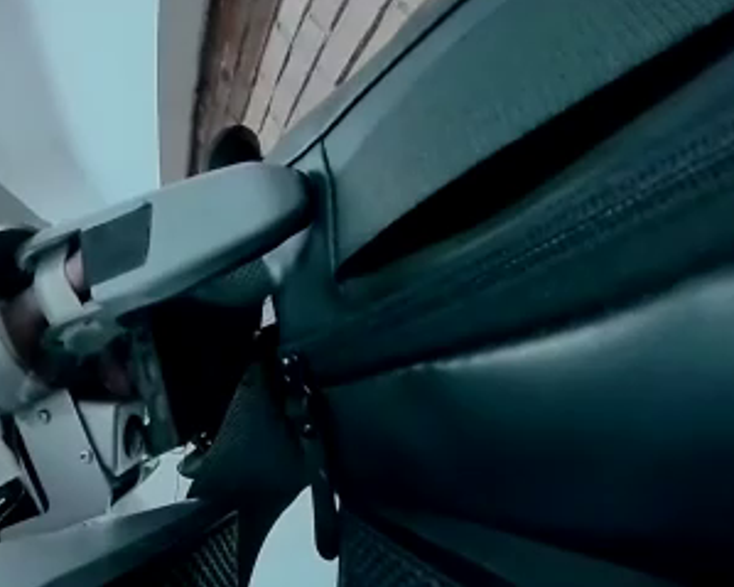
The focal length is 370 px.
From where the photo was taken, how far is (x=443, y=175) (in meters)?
0.092

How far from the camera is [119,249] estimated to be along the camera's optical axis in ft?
0.354

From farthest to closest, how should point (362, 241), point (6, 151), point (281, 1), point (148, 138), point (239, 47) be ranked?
point (6, 151) → point (148, 138) → point (239, 47) → point (281, 1) → point (362, 241)

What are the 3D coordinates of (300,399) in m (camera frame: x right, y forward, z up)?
(-0.021, 0.118, -0.035)

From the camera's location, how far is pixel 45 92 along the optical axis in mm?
1552

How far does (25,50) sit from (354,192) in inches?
97.86

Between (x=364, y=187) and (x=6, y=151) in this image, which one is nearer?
(x=364, y=187)

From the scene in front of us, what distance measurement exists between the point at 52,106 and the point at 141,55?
190.6 cm

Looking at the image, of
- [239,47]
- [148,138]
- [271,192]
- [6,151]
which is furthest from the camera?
[6,151]

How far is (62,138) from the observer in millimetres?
1893

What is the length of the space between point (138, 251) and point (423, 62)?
108 millimetres

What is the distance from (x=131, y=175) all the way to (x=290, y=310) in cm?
148.9

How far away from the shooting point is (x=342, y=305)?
10.6cm

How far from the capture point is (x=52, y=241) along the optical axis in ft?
0.343

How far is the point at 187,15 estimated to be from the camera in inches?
21.55

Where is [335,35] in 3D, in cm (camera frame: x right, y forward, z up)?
(-3.4, 48.7, 37.8)

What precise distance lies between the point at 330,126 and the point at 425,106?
0.044 metres

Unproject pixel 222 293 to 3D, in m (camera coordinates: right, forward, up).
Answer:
(-0.057, 0.140, 0.000)

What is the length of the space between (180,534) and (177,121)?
100.4 centimetres

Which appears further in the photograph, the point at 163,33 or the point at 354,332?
the point at 163,33

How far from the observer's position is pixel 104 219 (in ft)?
0.352

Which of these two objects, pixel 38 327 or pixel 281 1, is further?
pixel 281 1

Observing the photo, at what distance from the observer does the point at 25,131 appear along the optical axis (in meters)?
1.737
